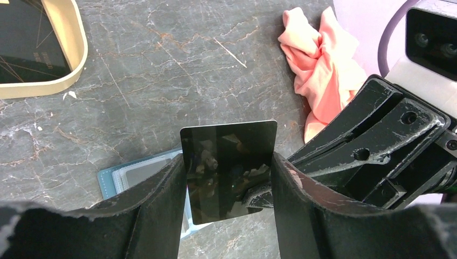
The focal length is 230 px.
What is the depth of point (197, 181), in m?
0.142
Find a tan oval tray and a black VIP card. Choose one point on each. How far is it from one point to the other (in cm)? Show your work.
Tan oval tray: pixel (62, 11), depth: about 21.9 cm
Black VIP card: pixel (227, 150), depth: about 13.5 cm
Difference in the image plane: about 20.2 cm
Depth difference = 21.9 - 13.5 = 8.4 cm
Distance = sqrt(difference in the image plane^2 + depth difference^2) = sqrt(20.2^2 + 8.4^2) = 21.9 cm
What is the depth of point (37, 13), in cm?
20.7
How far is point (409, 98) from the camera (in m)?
0.148
